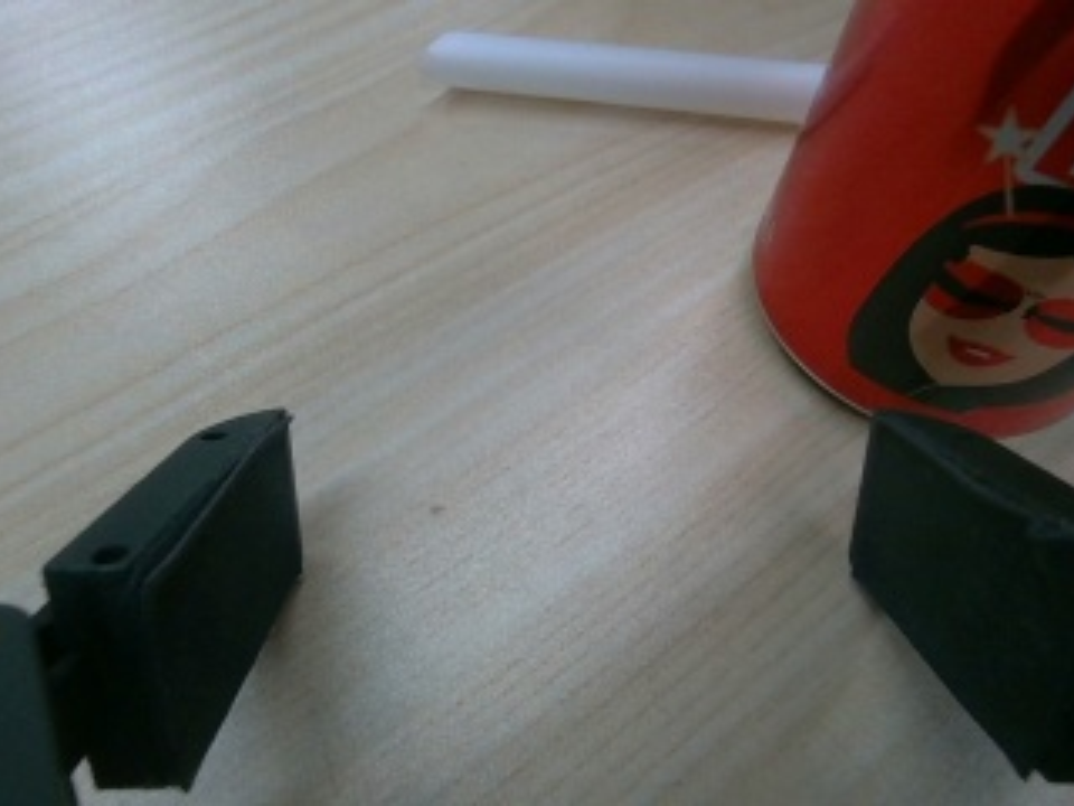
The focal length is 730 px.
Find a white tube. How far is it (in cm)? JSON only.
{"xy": [552, 68], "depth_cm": 14.6}
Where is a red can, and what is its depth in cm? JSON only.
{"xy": [995, 240], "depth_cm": 8.0}
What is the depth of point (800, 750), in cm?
9.2
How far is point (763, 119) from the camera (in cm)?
14.8
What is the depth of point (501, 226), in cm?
13.3
